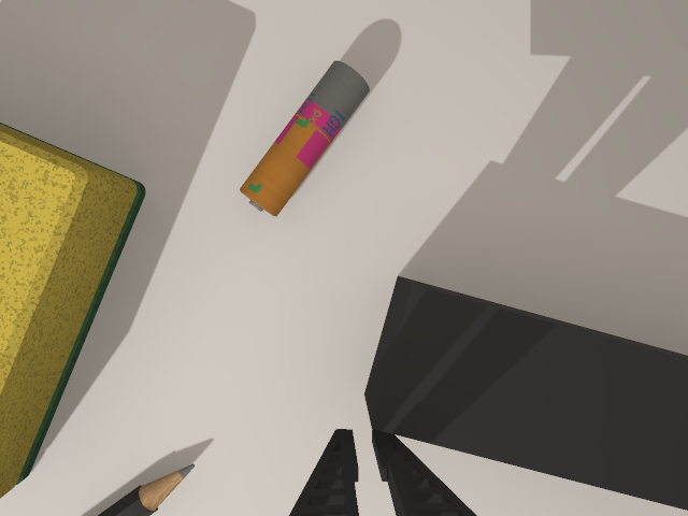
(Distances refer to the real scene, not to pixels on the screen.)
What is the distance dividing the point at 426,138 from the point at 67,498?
17.1 centimetres

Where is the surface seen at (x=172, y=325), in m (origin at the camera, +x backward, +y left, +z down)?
(-0.156, 0.057, 0.022)

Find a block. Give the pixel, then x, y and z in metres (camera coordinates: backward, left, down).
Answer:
(532,392), at (-0.132, -0.053, 0.038)

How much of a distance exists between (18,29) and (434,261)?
0.154 meters

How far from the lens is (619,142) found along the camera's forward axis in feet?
0.518

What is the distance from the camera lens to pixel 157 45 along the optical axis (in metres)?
0.152

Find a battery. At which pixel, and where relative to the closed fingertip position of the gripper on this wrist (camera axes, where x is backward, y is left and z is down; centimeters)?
[305, 138], offset (0.5, 1.7, -9.1)

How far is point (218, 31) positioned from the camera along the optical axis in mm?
152

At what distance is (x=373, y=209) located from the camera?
0.513ft

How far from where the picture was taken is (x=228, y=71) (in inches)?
6.01

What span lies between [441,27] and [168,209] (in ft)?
0.354

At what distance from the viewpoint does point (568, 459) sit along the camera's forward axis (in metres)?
0.133

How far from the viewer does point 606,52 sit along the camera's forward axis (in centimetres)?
15.6

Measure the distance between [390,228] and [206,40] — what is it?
8.6 centimetres

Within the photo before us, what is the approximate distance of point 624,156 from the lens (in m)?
0.158

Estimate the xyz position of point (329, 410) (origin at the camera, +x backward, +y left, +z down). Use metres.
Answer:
(-0.159, 0.005, 0.052)
